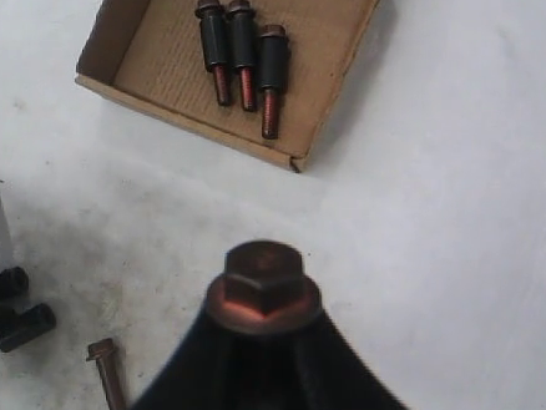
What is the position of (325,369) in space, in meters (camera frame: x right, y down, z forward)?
(0.008, 0.024, 0.090)

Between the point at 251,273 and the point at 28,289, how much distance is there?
35.3 centimetres

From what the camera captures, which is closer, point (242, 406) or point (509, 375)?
point (242, 406)

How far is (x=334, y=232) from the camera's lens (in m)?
0.383

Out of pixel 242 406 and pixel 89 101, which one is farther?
pixel 89 101

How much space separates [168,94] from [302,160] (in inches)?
4.51

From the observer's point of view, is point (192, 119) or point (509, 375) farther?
point (192, 119)

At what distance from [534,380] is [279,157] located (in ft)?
0.623

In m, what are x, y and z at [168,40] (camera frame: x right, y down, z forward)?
(-0.073, -0.115, 0.419)

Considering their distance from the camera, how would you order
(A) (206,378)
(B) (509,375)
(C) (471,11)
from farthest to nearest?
(C) (471,11) > (B) (509,375) > (A) (206,378)

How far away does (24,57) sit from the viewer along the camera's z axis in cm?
43.6

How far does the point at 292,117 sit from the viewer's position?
0.397 m

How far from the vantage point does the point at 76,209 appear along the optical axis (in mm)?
411

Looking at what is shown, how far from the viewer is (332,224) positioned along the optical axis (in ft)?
1.260

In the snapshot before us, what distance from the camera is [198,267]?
15.46 inches

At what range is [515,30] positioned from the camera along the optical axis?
384 millimetres

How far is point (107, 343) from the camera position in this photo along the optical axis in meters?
0.381

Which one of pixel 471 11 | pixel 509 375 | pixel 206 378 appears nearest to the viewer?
pixel 206 378

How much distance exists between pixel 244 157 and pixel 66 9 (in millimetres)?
176

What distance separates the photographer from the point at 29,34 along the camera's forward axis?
438 mm

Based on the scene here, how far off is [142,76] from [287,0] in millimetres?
112

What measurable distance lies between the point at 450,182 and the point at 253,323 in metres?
0.303

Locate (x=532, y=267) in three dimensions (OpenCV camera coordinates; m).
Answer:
(0.151, 0.036, 0.362)
